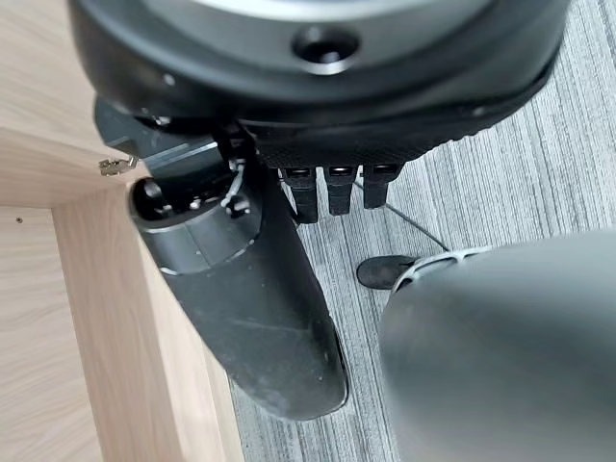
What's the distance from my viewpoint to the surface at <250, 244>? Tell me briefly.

The range from the camera to the surface at <250, 244> is 6.5 centimetres.

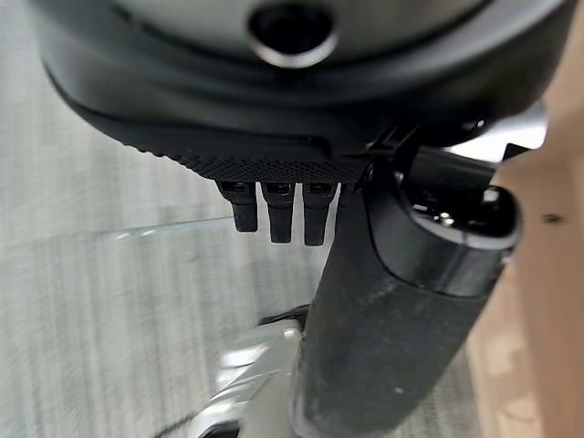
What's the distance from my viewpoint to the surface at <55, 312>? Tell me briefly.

The range from the camera to the surface at <55, 312> is 57.0 centimetres.

